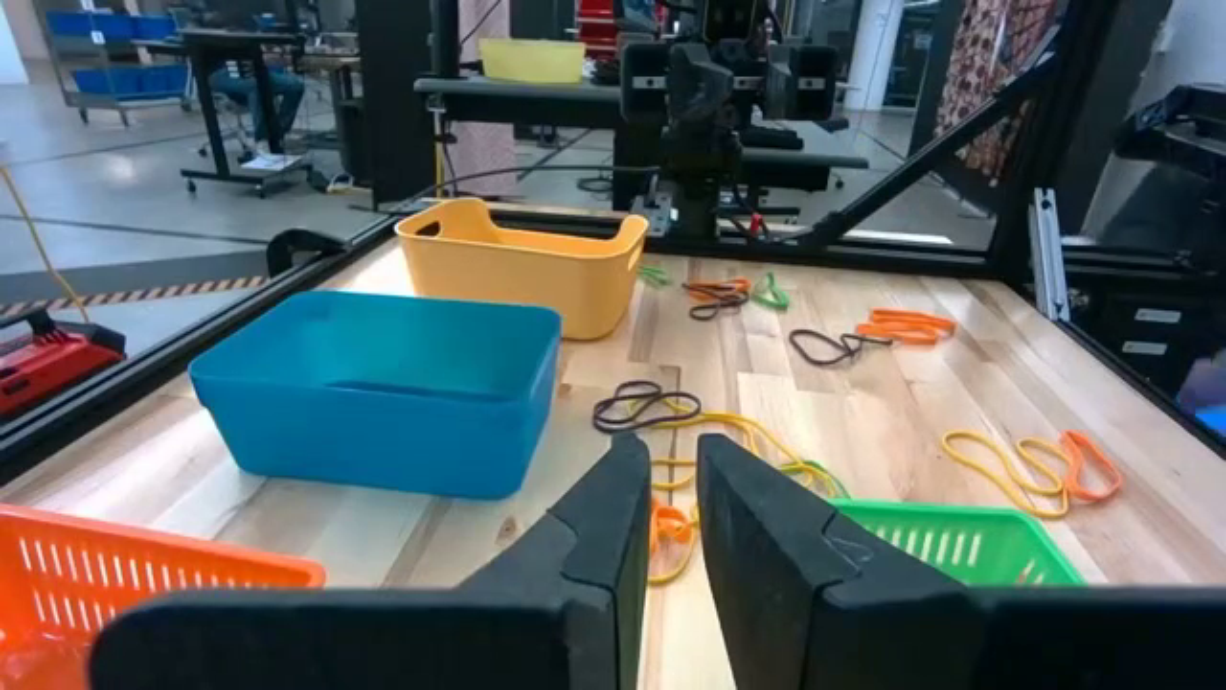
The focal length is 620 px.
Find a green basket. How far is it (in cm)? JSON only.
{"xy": [985, 545], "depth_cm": 26.4}
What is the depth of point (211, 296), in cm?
262.8
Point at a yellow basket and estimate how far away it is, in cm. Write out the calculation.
Position in the image: (483, 261)
Opposite edges: (407, 257), (634, 280)
Apparent span = √((634 − 407)² + (280 − 257)²) = 228 px
Actual span ≈ 18.9 cm
Depth = focal length × actual span / apparent span = 620 × 18.9 / 228 = 51.4 cm
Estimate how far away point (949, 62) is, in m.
4.606
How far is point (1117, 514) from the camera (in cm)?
35.2
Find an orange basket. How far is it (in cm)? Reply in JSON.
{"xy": [83, 566], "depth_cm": 23.6}
